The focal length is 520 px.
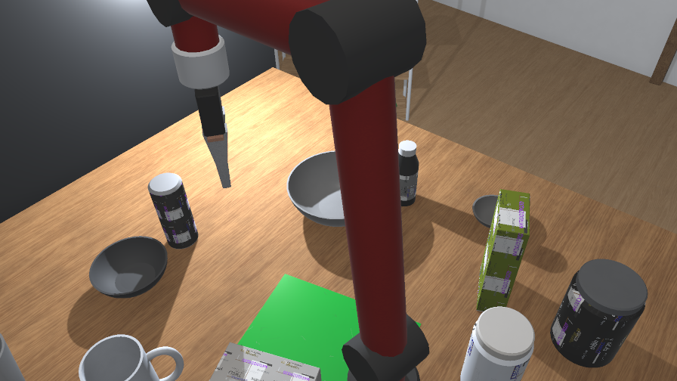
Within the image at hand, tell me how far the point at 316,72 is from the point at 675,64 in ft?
8.562

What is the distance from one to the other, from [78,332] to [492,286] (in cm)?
61.5

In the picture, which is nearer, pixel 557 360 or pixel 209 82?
pixel 209 82

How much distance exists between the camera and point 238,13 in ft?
1.555

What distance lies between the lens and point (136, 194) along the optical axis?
0.998 m

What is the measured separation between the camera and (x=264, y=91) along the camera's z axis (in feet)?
4.139

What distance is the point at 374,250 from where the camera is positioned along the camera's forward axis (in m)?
0.491

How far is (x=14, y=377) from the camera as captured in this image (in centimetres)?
67.9

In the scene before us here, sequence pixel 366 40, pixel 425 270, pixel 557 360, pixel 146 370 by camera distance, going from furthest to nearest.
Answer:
pixel 425 270, pixel 557 360, pixel 146 370, pixel 366 40

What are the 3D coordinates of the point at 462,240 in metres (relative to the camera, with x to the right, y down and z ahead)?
(0.213, 0.085, 0.890)

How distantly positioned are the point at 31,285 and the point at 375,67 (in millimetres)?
746

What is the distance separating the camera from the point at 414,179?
0.916 m

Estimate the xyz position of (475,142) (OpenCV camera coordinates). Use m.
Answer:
(0.575, -0.201, 2.167)

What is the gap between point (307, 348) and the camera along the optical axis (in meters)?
0.743

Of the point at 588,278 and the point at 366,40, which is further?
the point at 588,278

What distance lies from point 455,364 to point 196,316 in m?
0.391

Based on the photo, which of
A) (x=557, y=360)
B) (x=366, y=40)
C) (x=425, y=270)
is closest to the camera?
(x=366, y=40)

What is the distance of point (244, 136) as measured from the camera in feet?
3.702

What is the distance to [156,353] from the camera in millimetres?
636

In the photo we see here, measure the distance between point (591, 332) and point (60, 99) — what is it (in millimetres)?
941

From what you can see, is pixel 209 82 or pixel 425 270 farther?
pixel 425 270

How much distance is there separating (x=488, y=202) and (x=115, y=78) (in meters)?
0.751

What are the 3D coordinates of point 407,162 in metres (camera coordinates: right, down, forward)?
(0.119, -0.047, 0.891)
